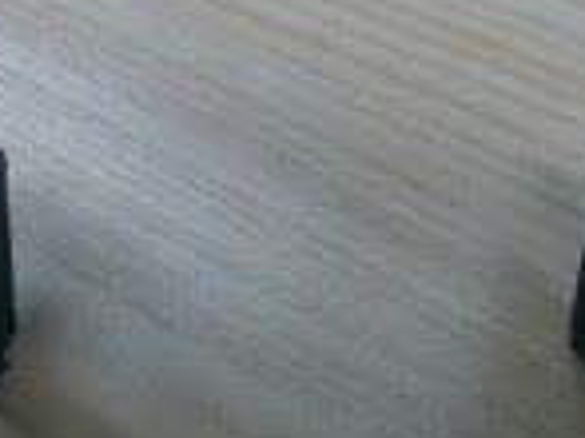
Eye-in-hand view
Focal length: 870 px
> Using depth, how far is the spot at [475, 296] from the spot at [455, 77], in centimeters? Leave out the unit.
3.3
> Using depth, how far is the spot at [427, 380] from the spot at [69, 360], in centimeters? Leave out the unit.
4.3
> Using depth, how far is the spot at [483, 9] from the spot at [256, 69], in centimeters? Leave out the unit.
3.6
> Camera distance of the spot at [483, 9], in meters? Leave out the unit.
0.131
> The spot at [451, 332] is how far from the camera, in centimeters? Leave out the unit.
10.8
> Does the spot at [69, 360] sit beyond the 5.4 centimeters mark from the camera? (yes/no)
Yes
